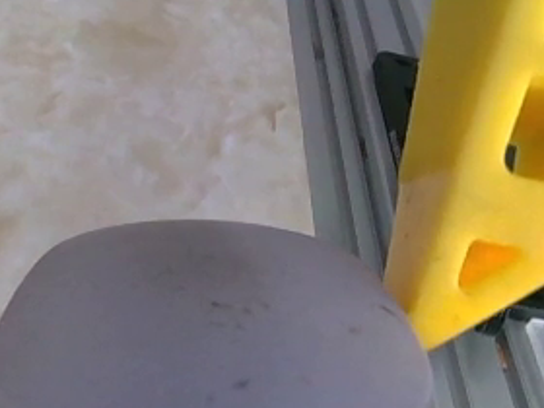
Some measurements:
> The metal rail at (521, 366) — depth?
About 14.2 inches.
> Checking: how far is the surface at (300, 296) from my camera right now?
About 2.8 inches.
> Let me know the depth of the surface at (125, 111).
About 15.4 inches.
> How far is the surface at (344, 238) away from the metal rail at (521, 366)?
About 4.0 inches.
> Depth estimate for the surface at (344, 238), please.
About 15.6 inches.
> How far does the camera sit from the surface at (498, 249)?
About 3.2 inches.
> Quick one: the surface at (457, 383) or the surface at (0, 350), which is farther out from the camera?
The surface at (457, 383).
